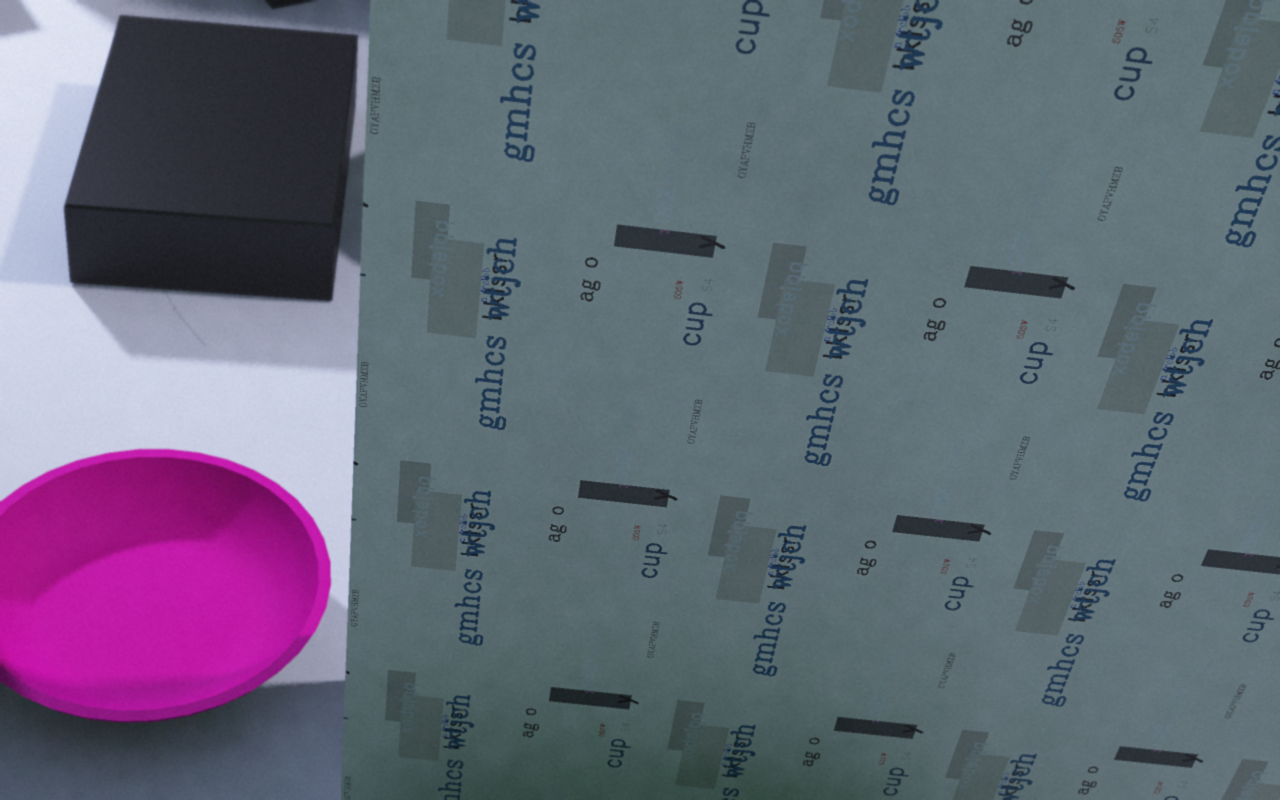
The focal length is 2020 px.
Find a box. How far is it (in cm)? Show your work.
Pixel: (215, 160)
Edge pixels: (81, 147), (347, 169)
Apparent size = √((347 − 81)² + (169 − 147)²) = 267 px
Real size ≈ 7.6 cm
Distance from the camera = focal length × real size ÷ apparent size = 2020 × 7.6 ÷ 267 = 57.5 cm
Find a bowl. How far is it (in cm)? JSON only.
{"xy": [154, 584], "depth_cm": 49.3}
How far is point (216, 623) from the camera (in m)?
0.49
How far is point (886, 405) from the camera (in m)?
0.35
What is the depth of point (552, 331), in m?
0.34
